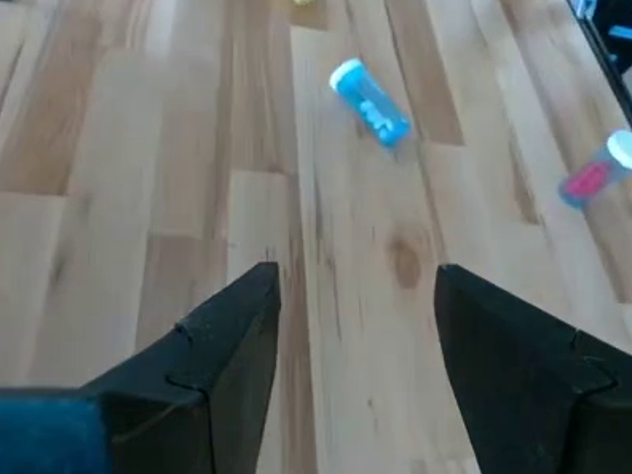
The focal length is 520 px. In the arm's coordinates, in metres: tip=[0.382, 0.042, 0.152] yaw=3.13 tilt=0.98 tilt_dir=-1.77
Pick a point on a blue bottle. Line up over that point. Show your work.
Blue bottle: at (353, 83)
Where the gripper would land: (247, 437)
Error right in the image ≈ 0.053 m
Error up in the image ≈ 0.230 m
Image right, in the arm's axes = (cos(yaw), sin(yaw)) = (cos(3.13), sin(3.13)) = (-1.000, 0.012)
Image up, in the arm's axes = (-sin(yaw), cos(yaw)) = (-0.012, -1.000)
Move = error right · image right + error up · image up = 0.053 · (-1.000, 0.012) + 0.230 · (-0.012, -1.000) = (-0.056, -0.229) m
New position = tip + move = (0.382, 0.042) + (-0.056, -0.229) = (0.326, -0.187) m
Length of the move = √((-0.056)² + (-0.229)²) = 0.236 m
Lined up before moving (within 0.02 m)? 0.236 ≥ 0.02, so no
